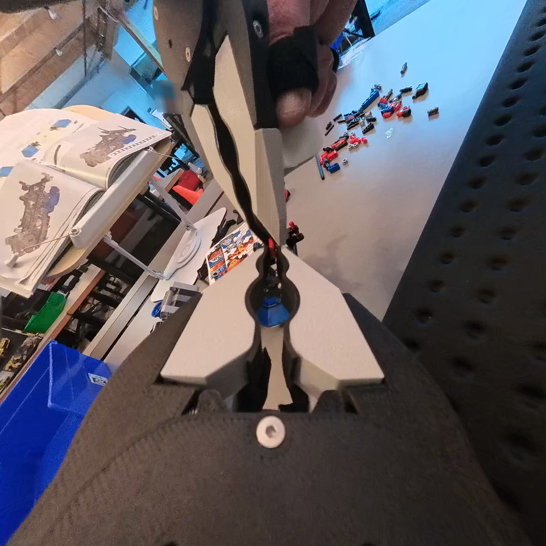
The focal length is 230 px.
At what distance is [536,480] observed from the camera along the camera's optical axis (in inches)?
3.43

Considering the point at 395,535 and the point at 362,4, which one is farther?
the point at 362,4

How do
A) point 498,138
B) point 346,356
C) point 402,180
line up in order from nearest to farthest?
point 346,356, point 498,138, point 402,180

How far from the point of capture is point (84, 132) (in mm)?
406

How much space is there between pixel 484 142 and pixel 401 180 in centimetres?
6.8

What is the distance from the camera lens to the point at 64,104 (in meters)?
4.953

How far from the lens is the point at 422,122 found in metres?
0.267

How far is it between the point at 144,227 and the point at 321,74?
4.873ft

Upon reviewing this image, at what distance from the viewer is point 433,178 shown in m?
0.215

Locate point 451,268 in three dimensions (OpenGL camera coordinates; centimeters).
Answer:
(11.3, 0.3, -14.6)

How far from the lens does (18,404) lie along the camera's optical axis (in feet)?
1.307

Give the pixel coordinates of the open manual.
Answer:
(59, 165)

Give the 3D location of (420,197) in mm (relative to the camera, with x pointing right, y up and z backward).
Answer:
(137, 70, -213)

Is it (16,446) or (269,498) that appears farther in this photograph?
(16,446)

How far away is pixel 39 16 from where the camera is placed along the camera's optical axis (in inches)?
152.28

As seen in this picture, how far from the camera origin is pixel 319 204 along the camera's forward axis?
0.307 meters

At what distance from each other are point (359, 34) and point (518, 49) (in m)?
2.466

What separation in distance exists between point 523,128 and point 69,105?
756.3 centimetres
